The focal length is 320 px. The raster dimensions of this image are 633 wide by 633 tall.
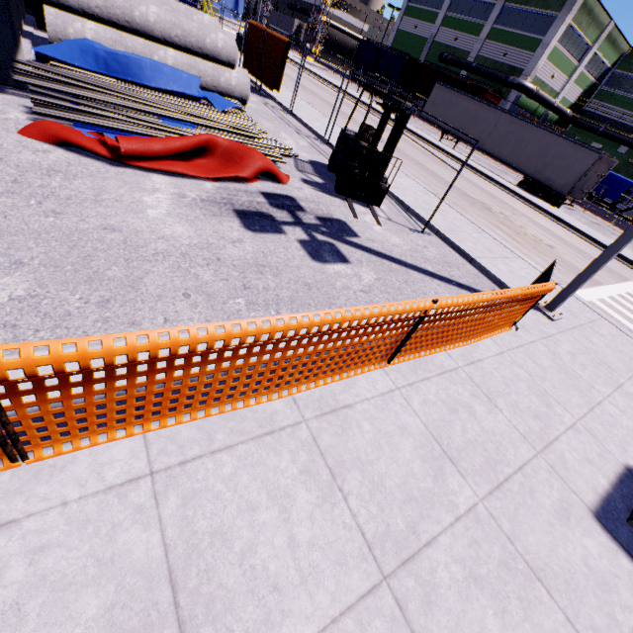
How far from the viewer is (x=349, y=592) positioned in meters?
2.07

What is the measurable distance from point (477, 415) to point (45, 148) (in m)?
7.35

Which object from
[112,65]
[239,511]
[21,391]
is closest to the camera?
[21,391]

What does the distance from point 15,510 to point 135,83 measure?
34.0ft

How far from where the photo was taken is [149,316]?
3.32 m

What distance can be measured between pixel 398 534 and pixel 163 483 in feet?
5.84

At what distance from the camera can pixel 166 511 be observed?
80.7 inches

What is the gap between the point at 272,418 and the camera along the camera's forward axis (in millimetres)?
2783

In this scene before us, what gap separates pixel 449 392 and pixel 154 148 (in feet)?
19.8

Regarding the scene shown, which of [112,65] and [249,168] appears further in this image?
[112,65]

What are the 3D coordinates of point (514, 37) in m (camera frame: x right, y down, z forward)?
(22.20, -31.28, 35.44)

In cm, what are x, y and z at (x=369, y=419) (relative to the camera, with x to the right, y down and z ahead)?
(52, 102, 313)

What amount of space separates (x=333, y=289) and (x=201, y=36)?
10601 mm

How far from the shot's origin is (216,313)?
368 cm

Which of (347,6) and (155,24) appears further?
(347,6)

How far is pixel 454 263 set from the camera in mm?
7449

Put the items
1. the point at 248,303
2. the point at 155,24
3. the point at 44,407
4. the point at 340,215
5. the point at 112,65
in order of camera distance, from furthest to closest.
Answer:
the point at 155,24 → the point at 112,65 → the point at 340,215 → the point at 248,303 → the point at 44,407

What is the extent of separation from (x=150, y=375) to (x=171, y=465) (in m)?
0.73

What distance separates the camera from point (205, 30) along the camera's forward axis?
33.1 feet

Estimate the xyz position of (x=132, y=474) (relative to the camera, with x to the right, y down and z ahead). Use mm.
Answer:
(-1243, 1063, 2133)

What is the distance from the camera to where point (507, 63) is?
36.2m

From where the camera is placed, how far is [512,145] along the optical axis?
22.8 meters

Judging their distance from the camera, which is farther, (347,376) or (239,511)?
(347,376)
